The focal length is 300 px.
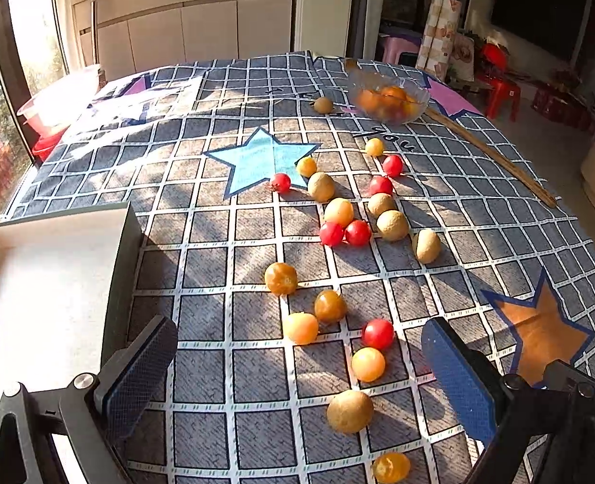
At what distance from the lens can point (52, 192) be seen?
0.268 metres

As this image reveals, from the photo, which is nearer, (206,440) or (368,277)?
(206,440)

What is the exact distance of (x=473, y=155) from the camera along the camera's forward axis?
0.354 metres

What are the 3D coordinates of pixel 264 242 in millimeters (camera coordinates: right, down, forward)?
(-27, 0, 241)

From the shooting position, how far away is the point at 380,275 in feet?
0.730

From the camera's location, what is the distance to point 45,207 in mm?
251

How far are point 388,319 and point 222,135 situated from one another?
287 millimetres

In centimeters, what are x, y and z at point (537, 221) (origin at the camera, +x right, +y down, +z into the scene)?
(29.7, -2.2, 27.8)

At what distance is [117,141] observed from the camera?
0.319 metres

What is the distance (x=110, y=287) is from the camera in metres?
0.165

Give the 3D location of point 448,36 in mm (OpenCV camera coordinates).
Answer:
(811, -1095, 1152)

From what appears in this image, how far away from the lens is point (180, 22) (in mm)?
1103

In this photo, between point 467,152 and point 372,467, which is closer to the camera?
point 372,467

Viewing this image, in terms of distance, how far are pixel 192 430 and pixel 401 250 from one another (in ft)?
0.686

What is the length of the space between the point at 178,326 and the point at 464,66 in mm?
2225

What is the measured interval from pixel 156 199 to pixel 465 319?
297mm

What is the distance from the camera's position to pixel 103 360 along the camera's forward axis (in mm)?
135

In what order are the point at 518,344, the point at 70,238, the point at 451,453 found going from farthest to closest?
the point at 70,238
the point at 518,344
the point at 451,453

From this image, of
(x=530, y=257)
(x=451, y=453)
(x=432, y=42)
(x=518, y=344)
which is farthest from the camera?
(x=432, y=42)

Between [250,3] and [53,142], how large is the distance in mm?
1132

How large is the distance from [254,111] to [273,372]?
0.334 metres

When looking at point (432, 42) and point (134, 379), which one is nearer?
point (134, 379)

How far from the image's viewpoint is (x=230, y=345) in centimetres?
18.4
